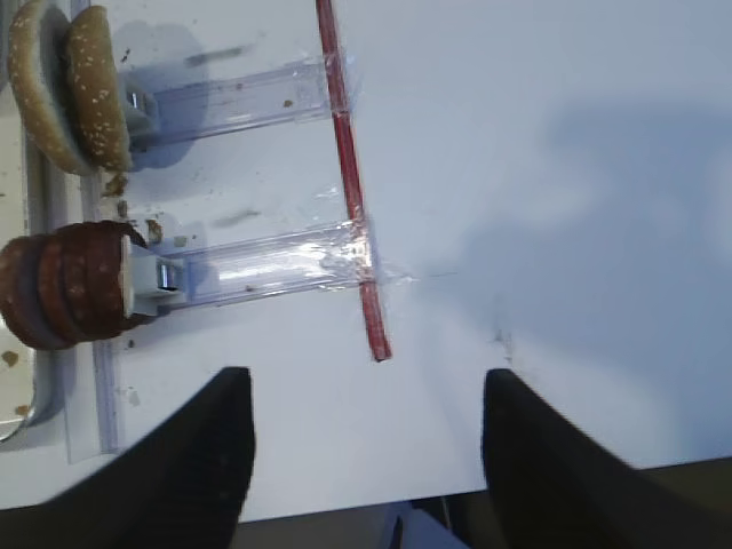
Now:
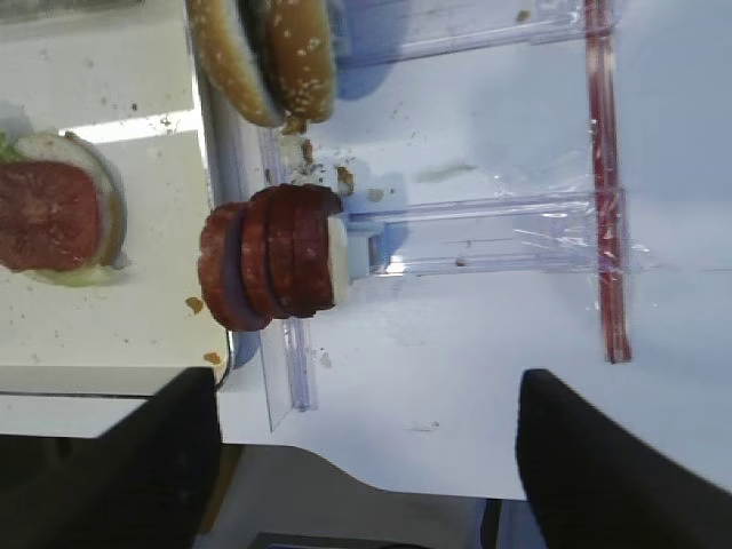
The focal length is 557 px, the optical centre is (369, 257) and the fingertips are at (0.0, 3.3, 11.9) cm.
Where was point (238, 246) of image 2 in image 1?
[36, 261]
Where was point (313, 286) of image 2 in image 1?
[105, 299]
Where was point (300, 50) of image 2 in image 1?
[93, 100]
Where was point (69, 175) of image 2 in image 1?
out of view
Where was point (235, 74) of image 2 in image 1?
[39, 116]
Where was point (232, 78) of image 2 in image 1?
[38, 120]
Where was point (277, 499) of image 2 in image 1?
out of view
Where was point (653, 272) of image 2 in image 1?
[400, 282]
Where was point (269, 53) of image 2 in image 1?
[72, 106]
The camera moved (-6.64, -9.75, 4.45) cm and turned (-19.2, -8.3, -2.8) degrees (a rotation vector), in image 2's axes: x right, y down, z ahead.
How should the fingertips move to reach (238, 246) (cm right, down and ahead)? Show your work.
Match in image 1: (36, 261)
Lens distortion: small
Corrected for the turn = (36, 261) rotated by (19.2, 8.3, 2.8) degrees = (127, 60)
Shift in y = 60 − 246 = -186 px
Pixels from centre = 60 − 257 = -197 px
Depth = (focal length × move down − pixels from centre × move ahead) / shift = (557 × (-9.75) − (-197) × 4.45) / (-186) = (-5430.75 − (-876.65)) / (-186) = -4554.1 / (-186) = 24.5 cm
Right of the camera = (x − centre x) × depth / focal length = (238 − 369) × 24.5 / 557 = -5.8 cm
Down from the camera = (y − centre y) × depth / focal length = (246 − 257) × 24.5 / 557 = -0.5 cm
From the fingertips = (right, down, depth) − fingertips = (-5.8, -0.5, 24.5) − (0.0, 3.3, 11.9) = (-5.8, -3.8, 12.6) cm
Between the fingers? no
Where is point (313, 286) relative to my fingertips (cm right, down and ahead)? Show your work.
Match in image 1: (105, 299)
Lens distortion: small
Corrected for the turn = (105, 299) rotated by (19.2, 8.3, 2.8) degrees = (194, 101)
Shift in y = 101 − 286 = -185 px
Pixels from centre = 101 − 257 = -156 px
Depth = (focal length × move down − pixels from centre × move ahead) / shift = (557 × (-9.75) − (-156) × 4.45) / (-185) = (-5430.75 − (-694.2)) / (-185) = -4736.55 / (-185) = 25.6 cm
Right of the camera = (x − centre x) × depth / focal length = (313 − 369) × 25.6 / 557 = -2.6 cm
Down from the camera = (y − centre y) × depth / focal length = (286 − 257) × 25.6 / 557 = 1.3 cm
From the fingertips = (right, down, depth) − fingertips = (-2.6, 1.3, 25.6) − (0.0, 3.3, 11.9) = (-2.6, -2.0, 13.7) cm
Between the fingers? no
